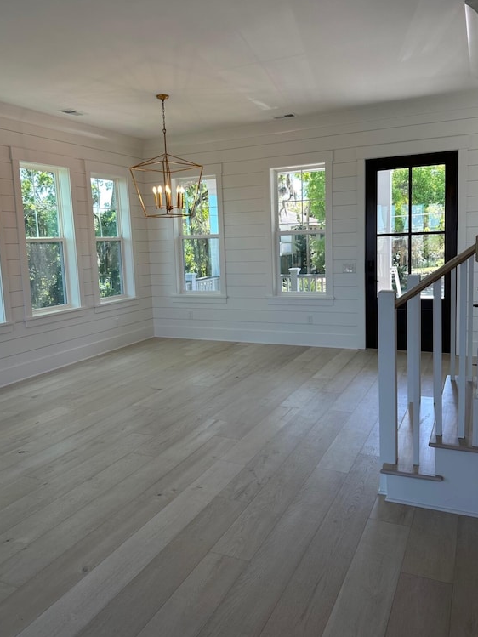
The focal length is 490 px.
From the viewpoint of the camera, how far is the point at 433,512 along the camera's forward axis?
2.47m

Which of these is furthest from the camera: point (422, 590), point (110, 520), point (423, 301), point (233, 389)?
point (423, 301)

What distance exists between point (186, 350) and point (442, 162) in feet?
12.4

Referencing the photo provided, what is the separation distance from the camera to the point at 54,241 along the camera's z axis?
18.7ft

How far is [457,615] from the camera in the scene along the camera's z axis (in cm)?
181

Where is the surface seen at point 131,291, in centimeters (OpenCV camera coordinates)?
(-151, -39, 691)

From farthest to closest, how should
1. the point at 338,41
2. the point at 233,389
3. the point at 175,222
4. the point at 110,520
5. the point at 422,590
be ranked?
the point at 175,222 > the point at 233,389 > the point at 338,41 > the point at 110,520 > the point at 422,590

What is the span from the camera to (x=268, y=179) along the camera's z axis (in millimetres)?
6228

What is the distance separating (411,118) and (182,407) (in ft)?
13.3

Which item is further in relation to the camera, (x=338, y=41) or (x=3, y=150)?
(x=3, y=150)

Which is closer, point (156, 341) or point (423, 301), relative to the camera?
point (423, 301)

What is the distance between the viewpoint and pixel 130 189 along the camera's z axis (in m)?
6.74

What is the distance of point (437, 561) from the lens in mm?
2107

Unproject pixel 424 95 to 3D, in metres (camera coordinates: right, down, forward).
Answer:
(2.00, -2.40, 5.22)

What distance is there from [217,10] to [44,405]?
3.42 metres

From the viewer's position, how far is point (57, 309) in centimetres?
575

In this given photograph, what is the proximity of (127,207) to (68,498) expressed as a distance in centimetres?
472

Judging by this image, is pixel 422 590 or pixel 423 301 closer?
pixel 422 590

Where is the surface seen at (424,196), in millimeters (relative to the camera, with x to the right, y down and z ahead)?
(2117, -1397, 5551)

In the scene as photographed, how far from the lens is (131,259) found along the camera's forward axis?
22.4 ft

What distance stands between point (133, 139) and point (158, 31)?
3606 millimetres

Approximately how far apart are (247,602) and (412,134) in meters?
5.11

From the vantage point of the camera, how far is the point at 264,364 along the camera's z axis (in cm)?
551
